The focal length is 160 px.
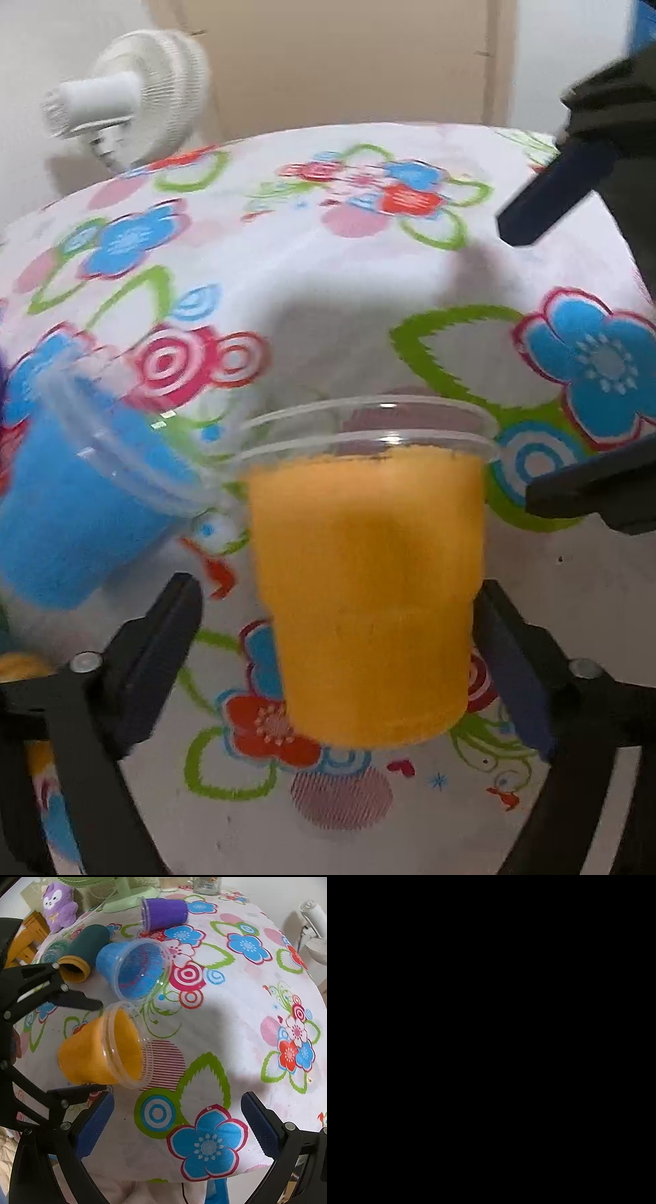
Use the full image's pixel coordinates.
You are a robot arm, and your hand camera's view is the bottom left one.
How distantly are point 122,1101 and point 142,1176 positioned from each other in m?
0.098

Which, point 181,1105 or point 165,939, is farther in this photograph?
point 165,939

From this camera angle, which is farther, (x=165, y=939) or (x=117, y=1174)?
(x=165, y=939)

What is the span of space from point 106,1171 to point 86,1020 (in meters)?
0.207

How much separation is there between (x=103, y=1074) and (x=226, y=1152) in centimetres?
14.8

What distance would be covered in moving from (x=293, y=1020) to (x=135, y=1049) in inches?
7.92

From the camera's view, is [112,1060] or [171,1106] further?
[171,1106]

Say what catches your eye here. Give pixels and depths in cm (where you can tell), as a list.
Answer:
- purple cup [164, 912]
- blue cup [133, 970]
- purple plush [57, 907]
- dark teal cup [85, 952]: 19.0 cm

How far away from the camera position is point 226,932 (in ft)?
0.698

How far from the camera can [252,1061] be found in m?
0.148

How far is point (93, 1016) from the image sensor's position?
0.653 ft

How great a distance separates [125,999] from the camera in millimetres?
187

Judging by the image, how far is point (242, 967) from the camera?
18.5cm

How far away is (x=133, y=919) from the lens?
0.873ft

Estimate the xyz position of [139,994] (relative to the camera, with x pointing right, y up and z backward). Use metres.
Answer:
(-0.032, 0.059, -0.193)

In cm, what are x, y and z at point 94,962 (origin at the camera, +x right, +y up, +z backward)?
(-11.6, 12.9, -21.4)

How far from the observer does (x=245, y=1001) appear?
0.169 metres

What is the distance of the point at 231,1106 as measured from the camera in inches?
5.49
